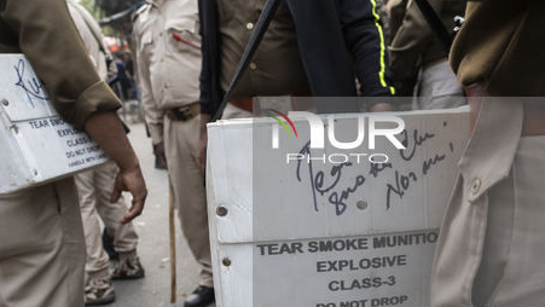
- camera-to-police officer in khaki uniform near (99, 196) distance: 260 cm
